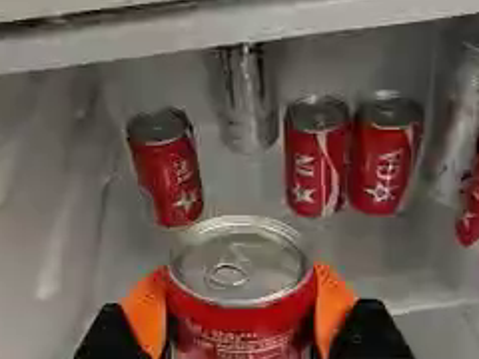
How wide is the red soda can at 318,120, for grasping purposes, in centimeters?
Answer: 5.2 cm
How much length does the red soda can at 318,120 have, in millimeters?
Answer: 104 mm
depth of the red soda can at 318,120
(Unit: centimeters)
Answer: 39.3 cm
